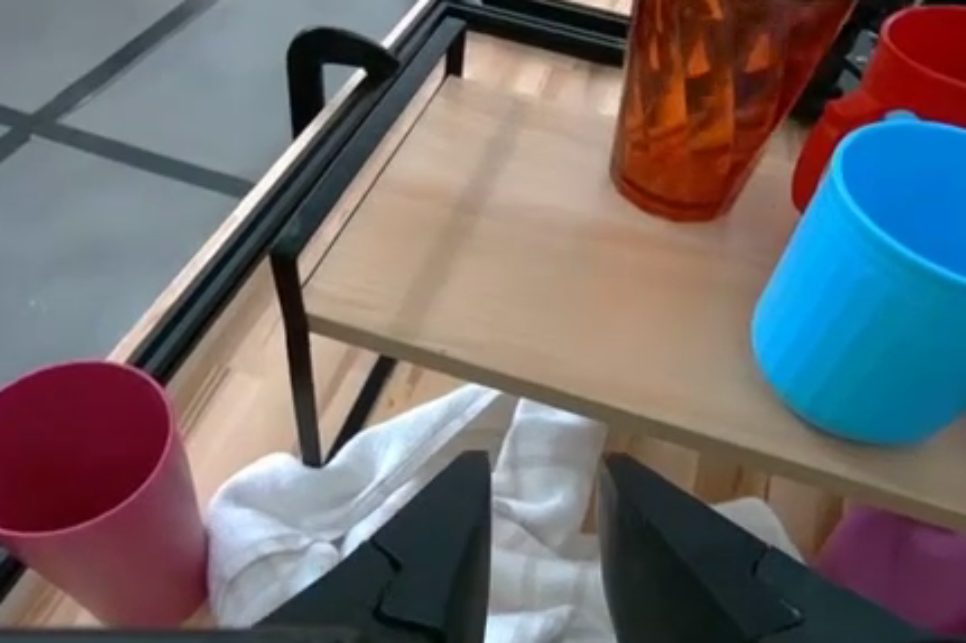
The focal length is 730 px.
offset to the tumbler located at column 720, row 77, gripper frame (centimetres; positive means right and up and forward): [+8.1, +6.4, +21.3]
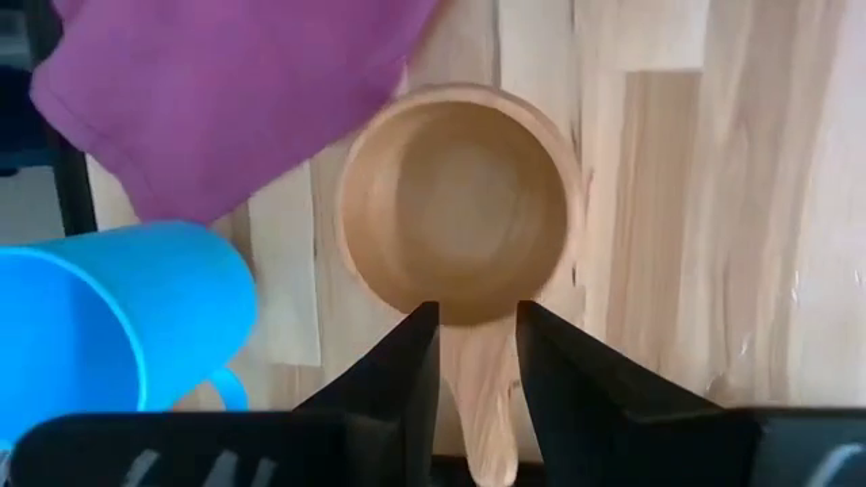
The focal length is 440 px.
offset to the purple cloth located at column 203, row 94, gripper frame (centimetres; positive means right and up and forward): [-12.9, +4.9, +13.3]
